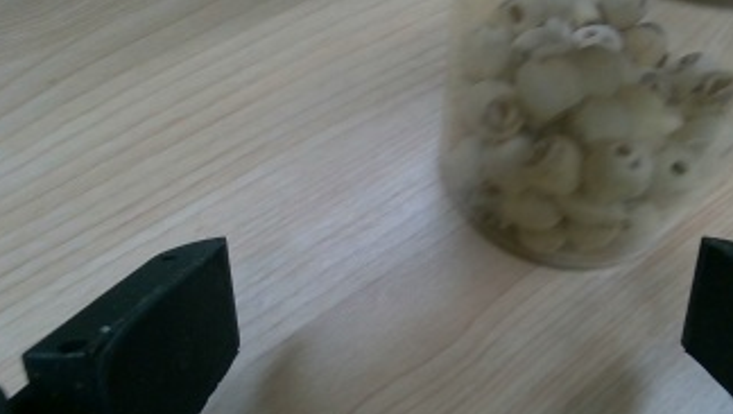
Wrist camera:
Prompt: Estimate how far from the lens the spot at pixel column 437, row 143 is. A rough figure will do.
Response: 14 centimeters

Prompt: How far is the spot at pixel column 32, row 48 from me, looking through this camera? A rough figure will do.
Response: 16 centimeters

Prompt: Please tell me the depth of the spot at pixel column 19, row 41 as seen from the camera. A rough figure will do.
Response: 17 centimeters

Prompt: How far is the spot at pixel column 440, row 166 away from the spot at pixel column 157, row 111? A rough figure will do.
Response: 8 centimeters

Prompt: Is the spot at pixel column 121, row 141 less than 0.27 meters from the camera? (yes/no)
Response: yes

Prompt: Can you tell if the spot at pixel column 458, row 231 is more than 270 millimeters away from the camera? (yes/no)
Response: no

